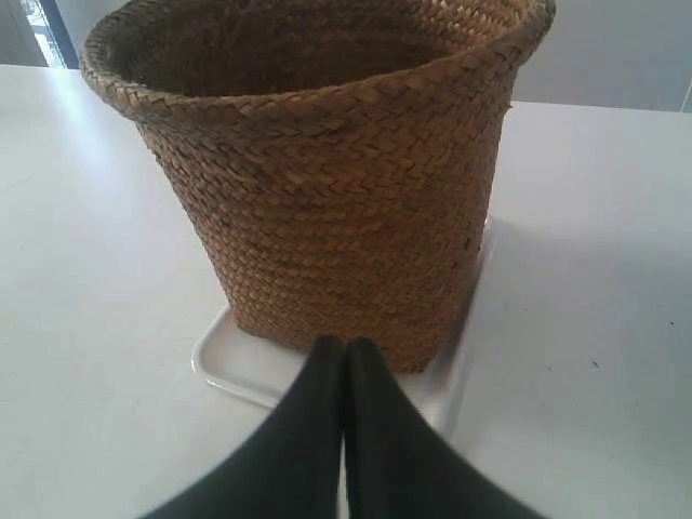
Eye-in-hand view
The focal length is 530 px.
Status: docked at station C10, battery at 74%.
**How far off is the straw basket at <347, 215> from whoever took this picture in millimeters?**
275 mm

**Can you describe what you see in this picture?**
A brown woven basket stands on a shallow white tray on a pale surface, with my dark gripper in the foreground.

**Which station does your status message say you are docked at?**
Station C10.

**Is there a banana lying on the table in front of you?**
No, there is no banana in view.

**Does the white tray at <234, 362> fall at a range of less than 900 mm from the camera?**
yes

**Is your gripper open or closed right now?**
It looks closed.

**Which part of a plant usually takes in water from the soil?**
The roots.

